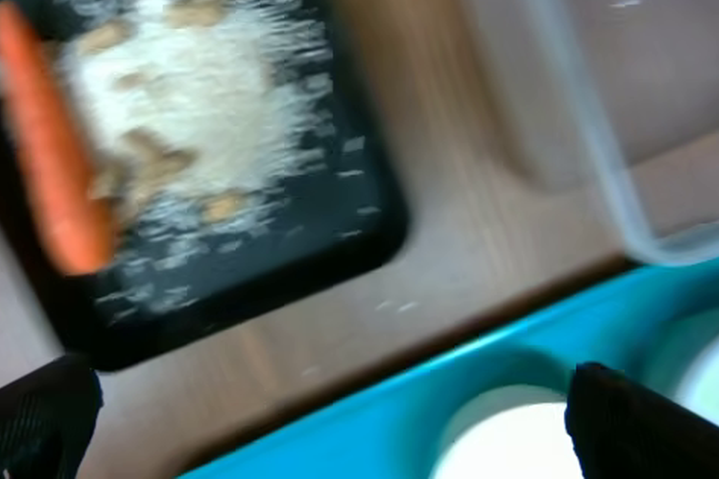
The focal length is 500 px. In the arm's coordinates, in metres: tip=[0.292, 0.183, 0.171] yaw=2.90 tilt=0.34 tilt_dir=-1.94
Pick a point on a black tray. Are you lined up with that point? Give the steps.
Black tray: pixel (348, 236)
Where the gripper would land: (318, 229)
Error right in the picture ~ 0.017 m
Error up in the picture ~ -0.004 m
Picture right, in the arm's axes = (cos(yaw), sin(yaw)) = (cos(2.90), sin(2.90)) = (-0.971, 0.239)
Picture up, in the arm's axes = (-sin(yaw), cos(yaw)) = (-0.239, -0.971)
Move = error right * picture right + error up * picture up = 0.017 * (-0.971, 0.239) + (-0.004) * (-0.239, -0.971) = (-0.016, 0.008) m
New position = tip + move = (0.292, 0.183) + (-0.016, 0.008) = (0.276, 0.191) m
Distance to move = sqrt((-0.016)**2 + 0.008**2) = 0.018 m
Lined up (within 0.02 m)? 0.018 < 0.02, so yes
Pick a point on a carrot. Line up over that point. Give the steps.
Carrot: pixel (46, 160)
Where the gripper would land: (318, 229)
Error right in the picture ~ -0.130 m
Error up in the picture ~ 0.037 m
Picture right, in the arm's axes = (cos(yaw), sin(yaw)) = (cos(2.90), sin(2.90)) = (-0.971, 0.239)
Picture up, in the arm's axes = (-sin(yaw), cos(yaw)) = (-0.239, -0.971)
Move = error right * picture right + error up * picture up = -0.130 * (-0.971, 0.239) + 0.037 * (-0.239, -0.971) = (0.117, -0.067) m
New position = tip + move = (0.292, 0.183) + (0.117, -0.067) = (0.409, 0.116) m
Distance to move = sqrt(0.117**2 + (-0.067)**2) = 0.135 m
Lined up already (within 0.02 m)? 0.135 >= 0.02, so no
